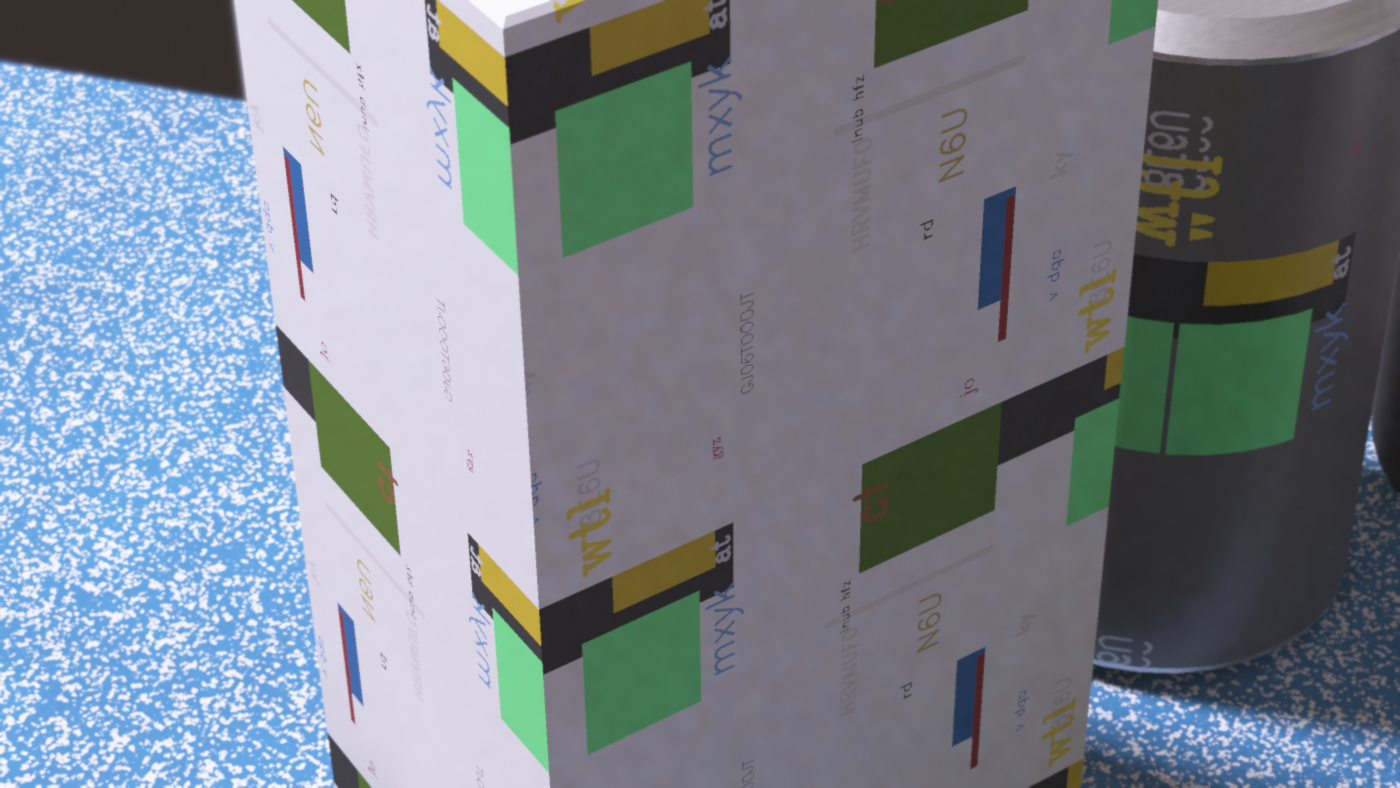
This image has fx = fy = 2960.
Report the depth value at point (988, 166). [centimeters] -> 33.7 cm.
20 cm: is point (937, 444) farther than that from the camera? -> Yes.
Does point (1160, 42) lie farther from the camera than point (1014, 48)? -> Yes.
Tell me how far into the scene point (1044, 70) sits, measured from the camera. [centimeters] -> 33.3 cm.
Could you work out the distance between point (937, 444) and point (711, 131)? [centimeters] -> 6.6 cm.
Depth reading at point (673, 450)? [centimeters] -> 33.2 cm.
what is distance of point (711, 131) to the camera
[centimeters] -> 30.9 cm.
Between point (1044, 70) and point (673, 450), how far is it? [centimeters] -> 6.0 cm.
